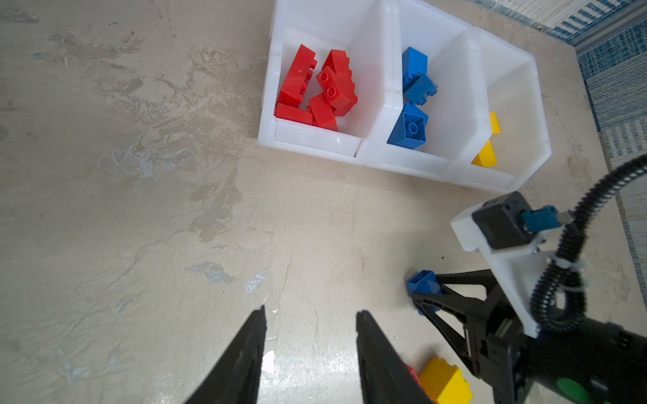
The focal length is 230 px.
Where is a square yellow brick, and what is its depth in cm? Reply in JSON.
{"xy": [443, 383], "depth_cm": 23.1}
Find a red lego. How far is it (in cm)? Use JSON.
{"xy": [300, 73], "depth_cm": 24.6}
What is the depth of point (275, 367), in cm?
21.4
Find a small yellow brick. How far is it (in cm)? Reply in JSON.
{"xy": [486, 160], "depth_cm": 31.8}
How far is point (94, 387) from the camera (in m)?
0.173
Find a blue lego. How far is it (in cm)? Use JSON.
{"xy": [423, 282], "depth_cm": 26.2}
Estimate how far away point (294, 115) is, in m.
0.233
